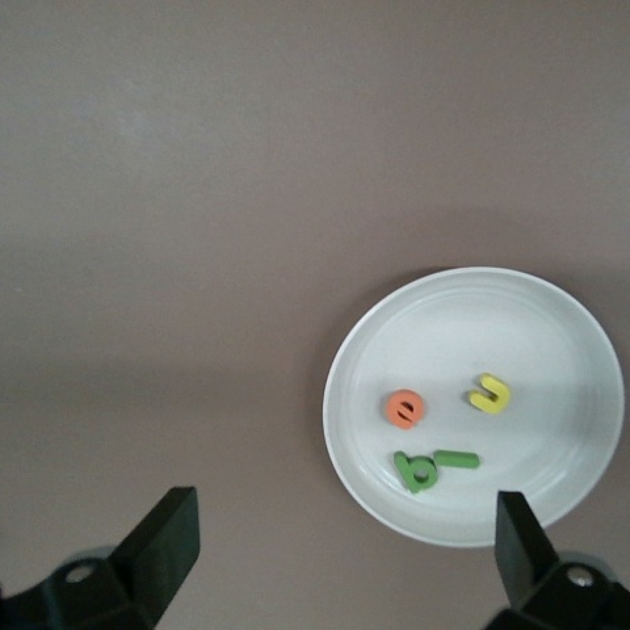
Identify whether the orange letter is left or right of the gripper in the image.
right
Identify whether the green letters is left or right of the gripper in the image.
right
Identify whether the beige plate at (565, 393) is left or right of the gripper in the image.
right
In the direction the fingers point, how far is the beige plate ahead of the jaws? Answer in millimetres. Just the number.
181
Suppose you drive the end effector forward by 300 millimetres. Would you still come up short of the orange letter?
no
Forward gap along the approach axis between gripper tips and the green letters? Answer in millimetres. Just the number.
188
